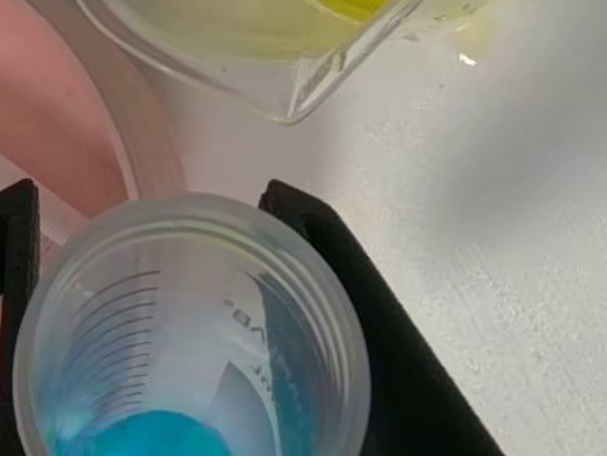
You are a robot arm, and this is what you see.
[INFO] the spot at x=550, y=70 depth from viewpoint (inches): 9.8
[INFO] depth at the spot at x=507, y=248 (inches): 10.3
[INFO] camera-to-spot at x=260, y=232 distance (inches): 3.6
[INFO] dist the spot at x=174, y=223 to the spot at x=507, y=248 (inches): 7.2
